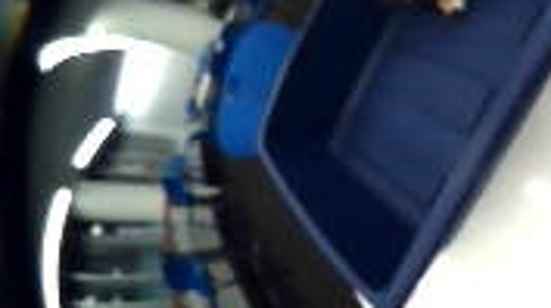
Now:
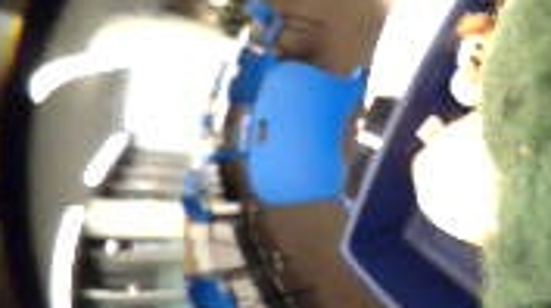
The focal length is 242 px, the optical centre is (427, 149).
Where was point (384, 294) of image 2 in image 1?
[286, 185]
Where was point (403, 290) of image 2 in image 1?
[309, 187]
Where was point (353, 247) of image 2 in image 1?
[270, 146]
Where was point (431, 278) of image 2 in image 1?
[348, 185]
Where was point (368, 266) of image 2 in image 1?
[281, 162]
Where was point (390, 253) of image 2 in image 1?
[311, 158]
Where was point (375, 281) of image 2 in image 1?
[281, 174]
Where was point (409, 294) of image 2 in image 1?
[315, 191]
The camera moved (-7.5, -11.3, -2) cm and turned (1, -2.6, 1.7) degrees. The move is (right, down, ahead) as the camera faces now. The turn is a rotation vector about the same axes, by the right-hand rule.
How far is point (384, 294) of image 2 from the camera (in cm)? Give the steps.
Match in image 1: (286, 185)
Lens distortion: too large to triangulate
Depth ≈ 23.0 cm
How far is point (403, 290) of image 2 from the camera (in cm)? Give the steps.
Match in image 1: (309, 187)
Lens distortion: too large to triangulate
Depth ≈ 24.2 cm
